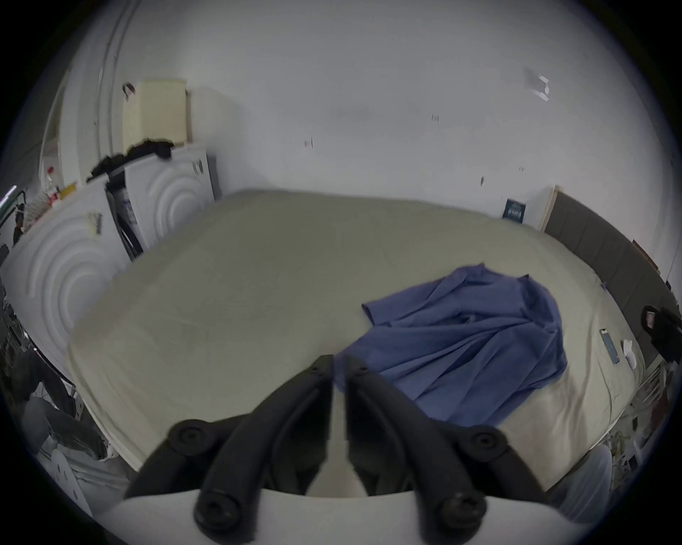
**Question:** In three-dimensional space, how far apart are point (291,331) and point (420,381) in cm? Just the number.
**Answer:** 20.9

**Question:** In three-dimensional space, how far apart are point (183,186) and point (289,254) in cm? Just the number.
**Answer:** 80.2

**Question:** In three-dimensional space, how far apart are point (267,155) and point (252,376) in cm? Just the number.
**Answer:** 112.4

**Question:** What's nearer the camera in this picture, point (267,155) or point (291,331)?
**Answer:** point (291,331)

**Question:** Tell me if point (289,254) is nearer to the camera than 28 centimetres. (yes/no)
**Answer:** no

